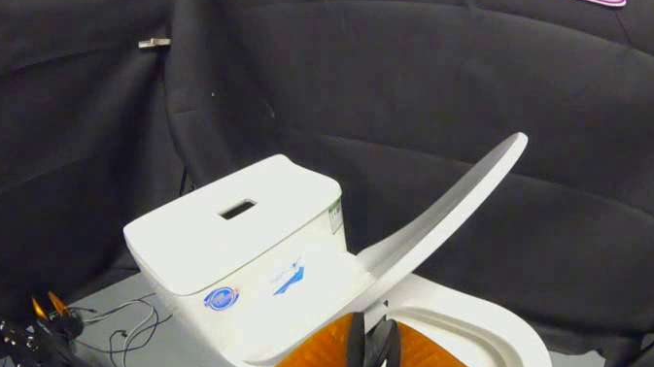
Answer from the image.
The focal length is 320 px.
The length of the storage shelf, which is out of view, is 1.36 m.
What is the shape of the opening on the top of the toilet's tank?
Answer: The opening is roughly rectangular.
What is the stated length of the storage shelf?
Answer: The stated length of the storage shelf is 1.36 m.
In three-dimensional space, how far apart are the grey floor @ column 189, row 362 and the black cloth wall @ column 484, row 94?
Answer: 1193 millimeters.
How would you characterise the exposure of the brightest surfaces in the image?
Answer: The brightest surfaces appear strongly lit and nearly washed out, with little visible detail.
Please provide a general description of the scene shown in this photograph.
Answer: A white toilet with a partly raised lid stands in front of dark fabric draped as a backdrop. Orange gripper fingers reach in from the bottom edge of the image. Several cables lie on the grey floor at the lower left.
